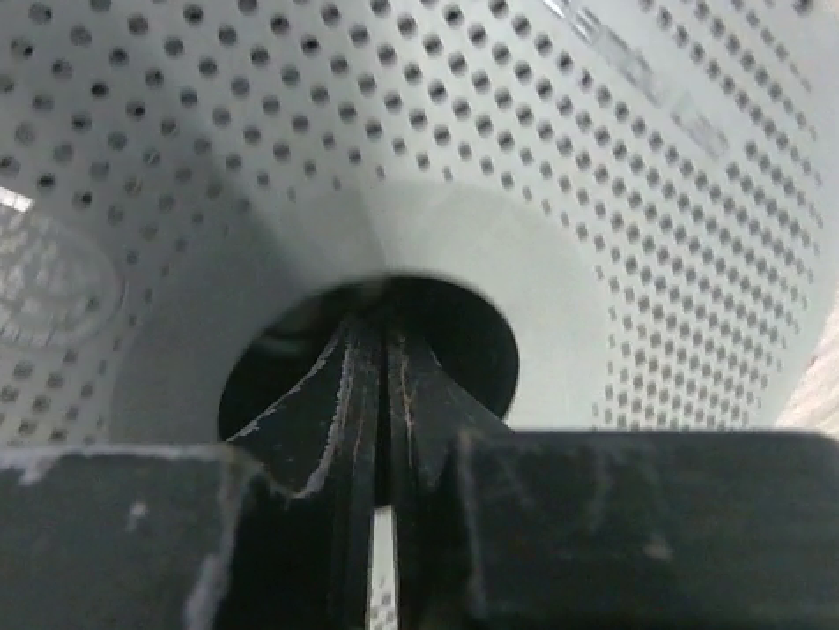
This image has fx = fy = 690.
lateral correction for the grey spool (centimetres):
left 2
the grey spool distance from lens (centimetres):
8
